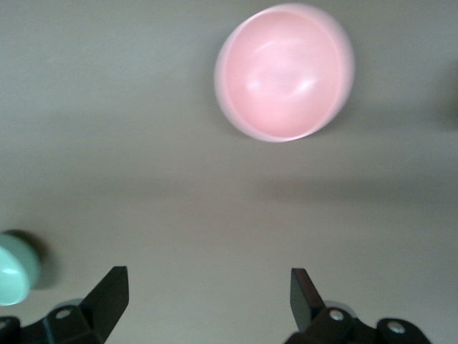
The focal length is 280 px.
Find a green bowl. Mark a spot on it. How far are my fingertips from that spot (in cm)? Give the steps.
Where the fingertips would meet: at (212, 274), depth ≈ 16.4 cm
Green bowl: at (19, 261), depth ≈ 46.1 cm
Ahead = object depth - fingertip depth = 46.1 - 16.4 = 29.7 cm
Right of the fingertips ≈ -34.4 cm
Down from the fingertips ≈ 8.8 cm
Straight-line distance = sqrt(ahead^2 + right^2 + down^2) = sqrt(29.7^2 + (-34.4)^2 + 8.8^2) = 46.3 cm
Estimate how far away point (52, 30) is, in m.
0.372
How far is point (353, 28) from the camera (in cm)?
31.6
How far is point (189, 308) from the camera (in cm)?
49.9
